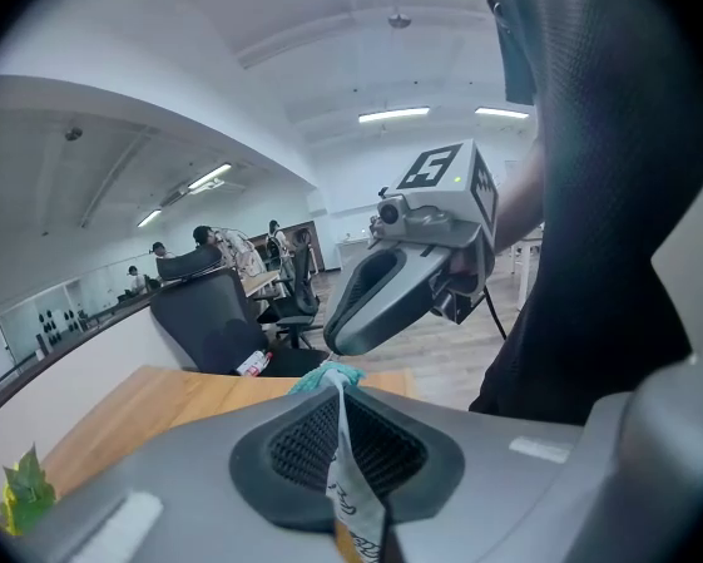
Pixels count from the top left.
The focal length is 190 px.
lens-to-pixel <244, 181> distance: 3.9 meters
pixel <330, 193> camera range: 4.0 meters
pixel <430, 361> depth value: 1.3 meters
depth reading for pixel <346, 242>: 4.1 meters
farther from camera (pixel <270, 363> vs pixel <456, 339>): pixel <456, 339>
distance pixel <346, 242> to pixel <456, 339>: 3.1 meters
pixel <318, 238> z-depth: 4.3 meters
